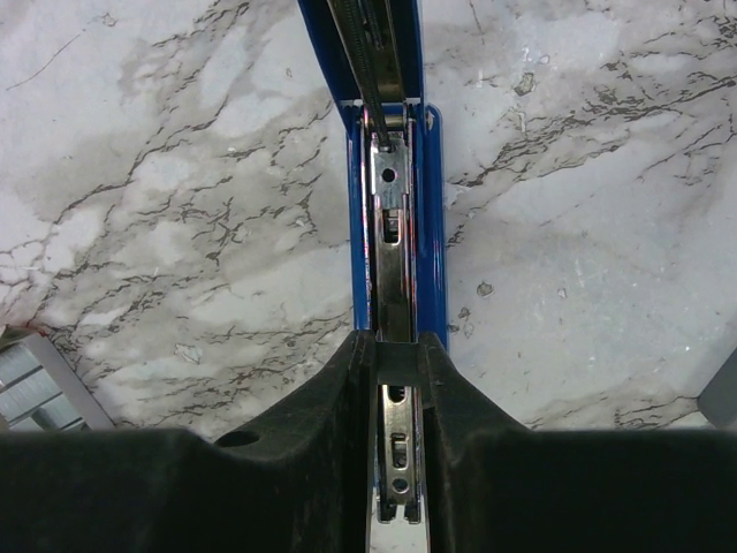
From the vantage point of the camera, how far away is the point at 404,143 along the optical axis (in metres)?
0.144

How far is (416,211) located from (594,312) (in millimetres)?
81

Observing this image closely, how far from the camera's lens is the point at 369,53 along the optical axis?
4.35 inches

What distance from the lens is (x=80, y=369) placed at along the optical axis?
8.61 inches

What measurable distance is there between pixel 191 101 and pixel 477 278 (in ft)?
0.392

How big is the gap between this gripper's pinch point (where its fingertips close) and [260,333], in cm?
7.3

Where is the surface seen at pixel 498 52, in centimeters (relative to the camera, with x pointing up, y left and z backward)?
(7.4, -4.3, -16.2)

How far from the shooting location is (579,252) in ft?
0.571

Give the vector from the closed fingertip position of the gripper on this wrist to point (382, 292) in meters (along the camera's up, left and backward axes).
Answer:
(0.015, 0.004, -0.005)

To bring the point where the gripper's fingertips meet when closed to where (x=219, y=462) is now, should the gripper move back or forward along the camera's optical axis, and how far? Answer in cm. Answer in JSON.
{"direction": "back", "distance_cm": 10.8}

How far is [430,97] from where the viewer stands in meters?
0.169

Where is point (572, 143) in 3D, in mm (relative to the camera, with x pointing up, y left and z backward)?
(46, -70, -165)

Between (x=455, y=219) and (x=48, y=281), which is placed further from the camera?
(x=48, y=281)

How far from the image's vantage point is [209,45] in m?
0.176

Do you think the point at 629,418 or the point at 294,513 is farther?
the point at 629,418

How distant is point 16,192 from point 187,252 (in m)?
0.068

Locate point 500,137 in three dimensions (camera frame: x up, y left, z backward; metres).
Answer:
(0.048, -0.046, -0.168)

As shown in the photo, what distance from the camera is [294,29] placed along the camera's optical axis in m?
0.170

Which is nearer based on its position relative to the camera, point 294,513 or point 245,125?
point 294,513

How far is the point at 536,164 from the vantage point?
16.9 cm

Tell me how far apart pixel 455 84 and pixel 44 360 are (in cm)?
18.9

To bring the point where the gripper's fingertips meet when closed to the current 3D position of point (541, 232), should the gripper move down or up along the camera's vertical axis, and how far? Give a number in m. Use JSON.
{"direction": "up", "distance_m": 0.036}

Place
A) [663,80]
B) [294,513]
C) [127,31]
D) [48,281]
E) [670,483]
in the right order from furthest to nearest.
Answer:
[48,281]
[127,31]
[663,80]
[294,513]
[670,483]

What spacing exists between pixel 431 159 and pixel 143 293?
0.125m

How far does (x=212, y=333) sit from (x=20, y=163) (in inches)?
3.72

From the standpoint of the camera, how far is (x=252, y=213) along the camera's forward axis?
0.189m

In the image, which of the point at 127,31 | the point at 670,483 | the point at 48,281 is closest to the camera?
the point at 670,483
